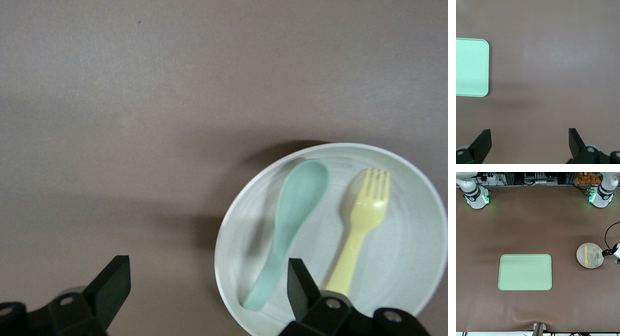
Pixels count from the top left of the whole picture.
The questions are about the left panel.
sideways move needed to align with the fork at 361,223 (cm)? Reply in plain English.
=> Maybe 12.8 cm right.
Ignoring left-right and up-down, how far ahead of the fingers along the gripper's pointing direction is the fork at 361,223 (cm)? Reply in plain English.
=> The fork at 361,223 is 7.4 cm ahead.
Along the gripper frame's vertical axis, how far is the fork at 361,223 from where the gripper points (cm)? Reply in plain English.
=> Roughly 1.0 cm up.
